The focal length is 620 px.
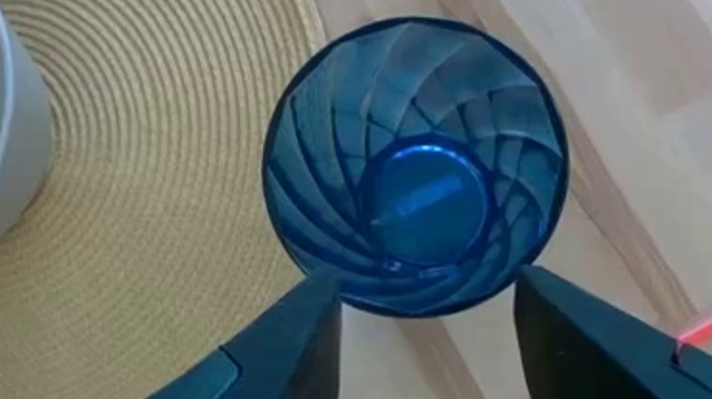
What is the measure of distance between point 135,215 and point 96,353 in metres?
0.068

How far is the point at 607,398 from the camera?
7.6cm

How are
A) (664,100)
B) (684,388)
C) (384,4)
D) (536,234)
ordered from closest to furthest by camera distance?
(684,388), (536,234), (664,100), (384,4)

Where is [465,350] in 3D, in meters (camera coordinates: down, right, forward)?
(0.068, 0.050, 0.282)

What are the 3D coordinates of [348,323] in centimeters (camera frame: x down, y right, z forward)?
(5.7, -0.3, 29.1)

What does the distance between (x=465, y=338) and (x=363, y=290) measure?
11.8 cm

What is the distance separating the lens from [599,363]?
7.7cm

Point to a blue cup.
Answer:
(415, 167)

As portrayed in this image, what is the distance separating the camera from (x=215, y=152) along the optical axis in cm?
30.8

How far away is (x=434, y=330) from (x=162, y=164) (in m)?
0.155

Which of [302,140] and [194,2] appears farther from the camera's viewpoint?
[194,2]

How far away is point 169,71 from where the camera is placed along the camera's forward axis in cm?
31.8

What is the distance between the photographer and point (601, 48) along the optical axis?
0.951 feet

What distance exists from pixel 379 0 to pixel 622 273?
173mm

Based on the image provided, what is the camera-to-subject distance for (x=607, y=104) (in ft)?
0.939

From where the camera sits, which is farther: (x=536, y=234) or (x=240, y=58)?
(x=240, y=58)

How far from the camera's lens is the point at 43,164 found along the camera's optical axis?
310mm

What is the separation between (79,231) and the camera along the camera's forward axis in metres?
0.315
